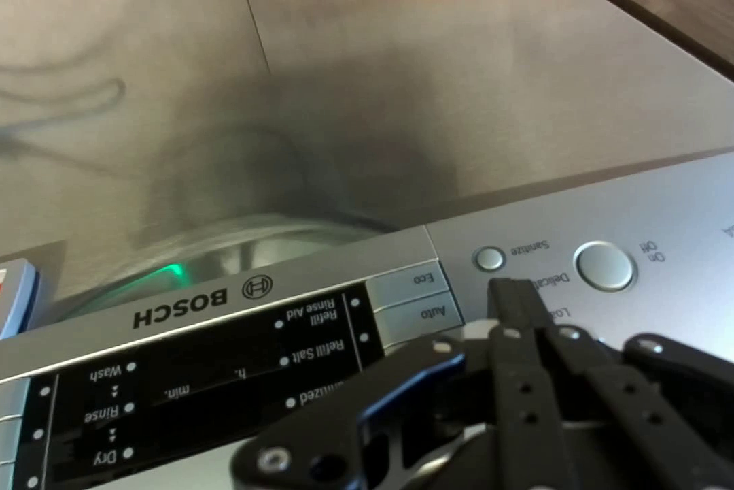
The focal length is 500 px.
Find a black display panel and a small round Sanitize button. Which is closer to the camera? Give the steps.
Black display panel: pixel (210, 382), depth ≈ 17.0 cm
Small round Sanitize button: pixel (490, 259), depth ≈ 19.3 cm
Compare the depths: 17.0 < 19.3
Closer: black display panel
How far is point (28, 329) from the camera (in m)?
0.207
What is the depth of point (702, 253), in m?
0.194
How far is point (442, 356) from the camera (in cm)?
11.6
